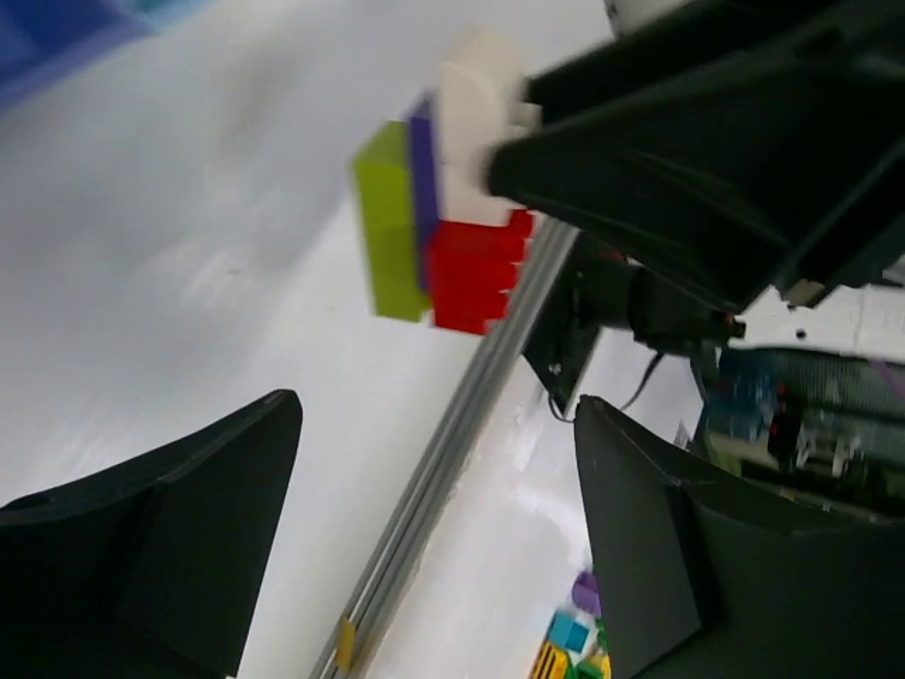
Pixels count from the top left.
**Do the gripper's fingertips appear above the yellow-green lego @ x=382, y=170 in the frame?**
No.

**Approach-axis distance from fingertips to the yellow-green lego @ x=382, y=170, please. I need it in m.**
0.064 metres.

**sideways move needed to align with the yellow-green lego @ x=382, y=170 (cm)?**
Left by 1.6 centimetres.

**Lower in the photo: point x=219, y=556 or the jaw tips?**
Point x=219, y=556.

